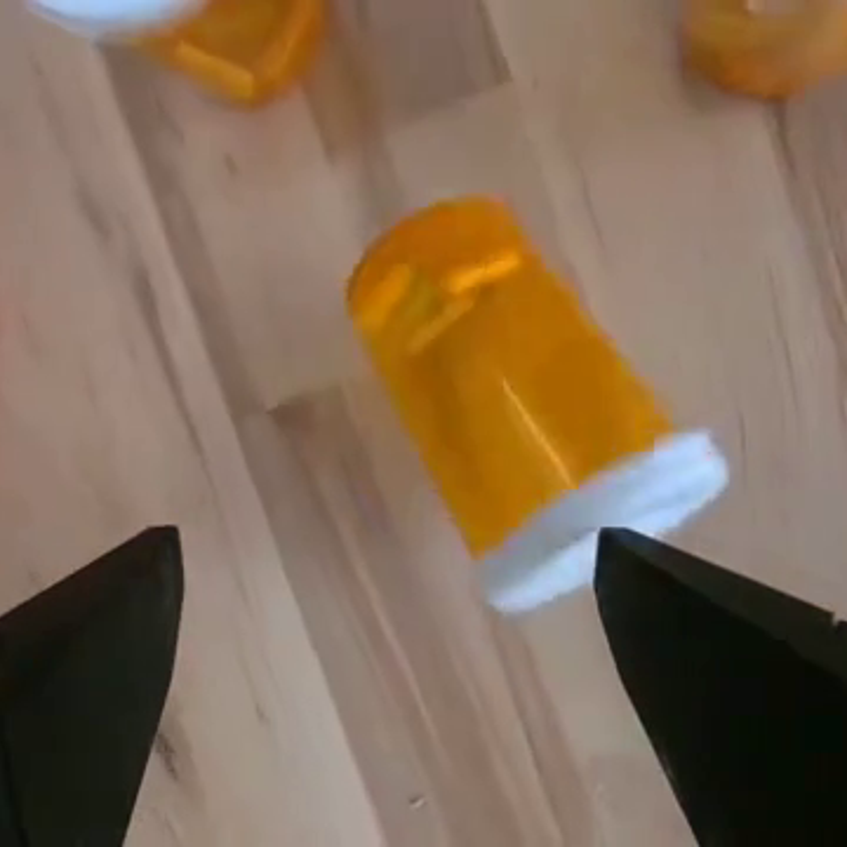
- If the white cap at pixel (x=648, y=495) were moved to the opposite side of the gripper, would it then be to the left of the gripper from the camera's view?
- yes
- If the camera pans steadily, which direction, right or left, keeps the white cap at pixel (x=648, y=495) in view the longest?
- right
